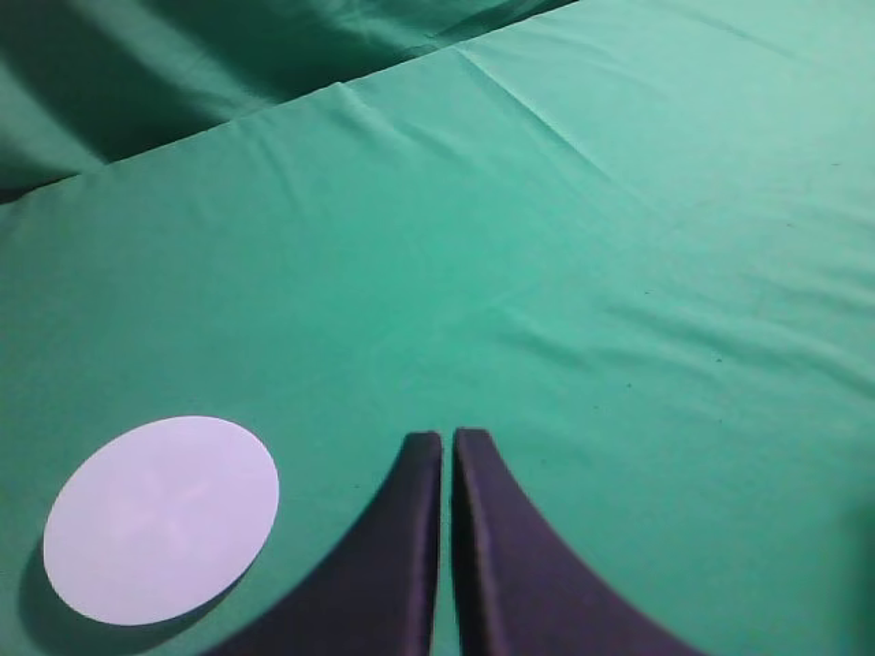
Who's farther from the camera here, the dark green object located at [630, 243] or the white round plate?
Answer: The dark green object is deeper.
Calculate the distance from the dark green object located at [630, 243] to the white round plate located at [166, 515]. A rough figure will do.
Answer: Estimated: 13 inches.
